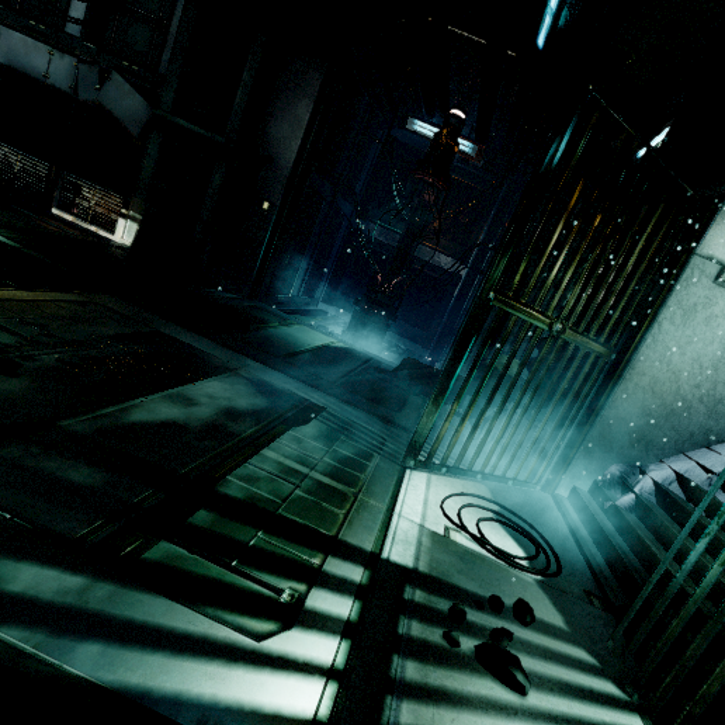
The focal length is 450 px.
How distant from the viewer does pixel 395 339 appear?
11.7 meters

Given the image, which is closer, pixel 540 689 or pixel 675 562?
pixel 540 689

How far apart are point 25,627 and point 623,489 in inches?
171

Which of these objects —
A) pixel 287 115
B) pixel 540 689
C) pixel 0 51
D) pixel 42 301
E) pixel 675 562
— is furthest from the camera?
pixel 0 51

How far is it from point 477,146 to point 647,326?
7.41 meters

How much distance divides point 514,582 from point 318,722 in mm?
1613

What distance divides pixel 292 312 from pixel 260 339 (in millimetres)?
3995

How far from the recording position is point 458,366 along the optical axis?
3.40 metres

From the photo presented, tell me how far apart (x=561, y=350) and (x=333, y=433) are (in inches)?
94.4

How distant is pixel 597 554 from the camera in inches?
129

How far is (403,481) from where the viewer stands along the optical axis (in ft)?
10.9

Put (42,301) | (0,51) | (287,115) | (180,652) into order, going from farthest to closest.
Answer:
(0,51) → (287,115) → (42,301) → (180,652)

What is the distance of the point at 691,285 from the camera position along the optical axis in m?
3.94

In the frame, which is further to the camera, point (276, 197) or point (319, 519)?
point (276, 197)

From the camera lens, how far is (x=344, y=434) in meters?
3.76

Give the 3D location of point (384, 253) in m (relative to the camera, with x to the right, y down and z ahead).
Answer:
(0.57, -2.66, 11.39)

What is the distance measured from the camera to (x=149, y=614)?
149 cm

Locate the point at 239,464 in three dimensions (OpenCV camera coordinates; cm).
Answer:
(-71, 60, 262)

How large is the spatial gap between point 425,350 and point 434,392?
27.0 feet

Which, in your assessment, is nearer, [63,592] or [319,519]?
[63,592]

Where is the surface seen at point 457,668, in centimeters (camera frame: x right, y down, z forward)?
(39, 126, 173)

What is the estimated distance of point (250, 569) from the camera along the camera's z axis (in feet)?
6.08

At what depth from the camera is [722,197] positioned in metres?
3.83
